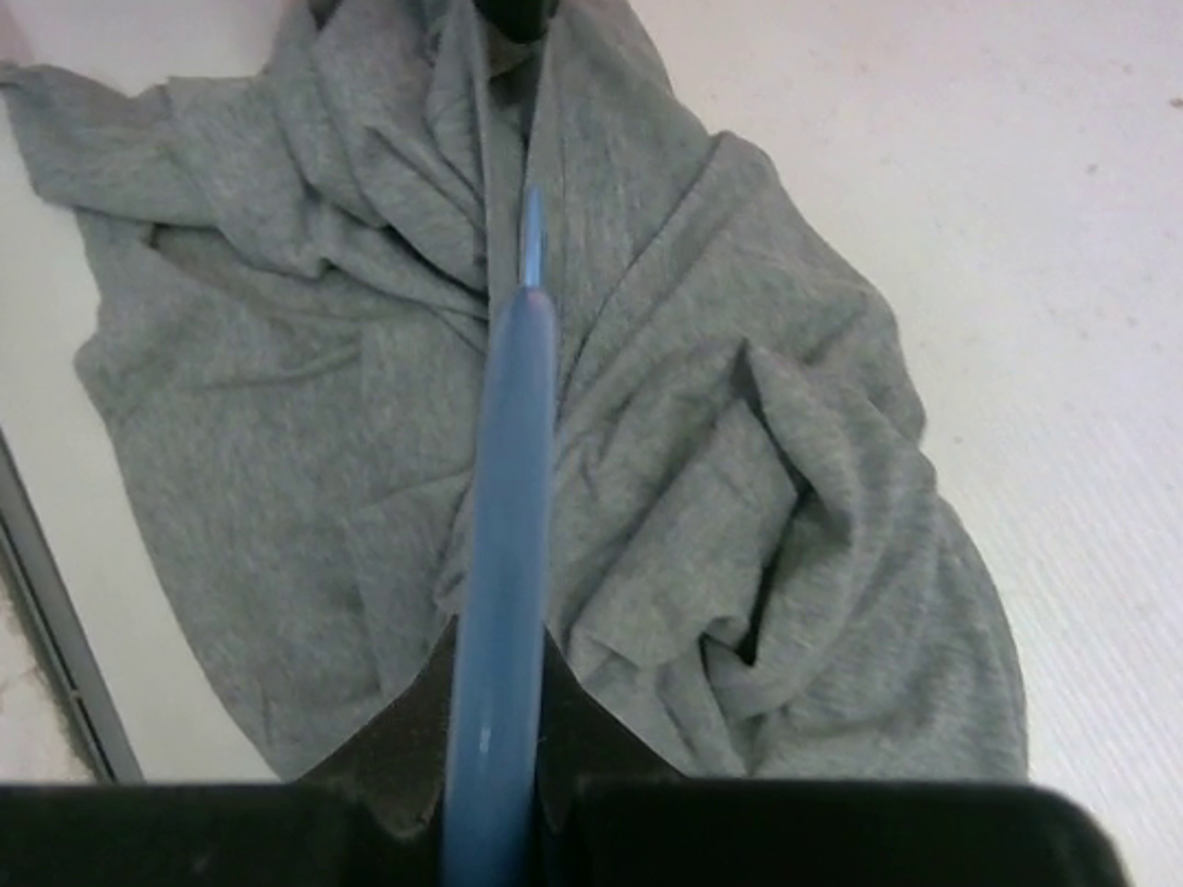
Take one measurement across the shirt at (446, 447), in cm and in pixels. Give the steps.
Real size ≈ 28.4 cm
Edge pixels: (150, 544), (885, 305)
Size in the image = √((885 − 150)² + (544 − 305)²) = 773 px
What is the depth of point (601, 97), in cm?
28.0
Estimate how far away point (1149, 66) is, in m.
0.349
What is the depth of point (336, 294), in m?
0.339
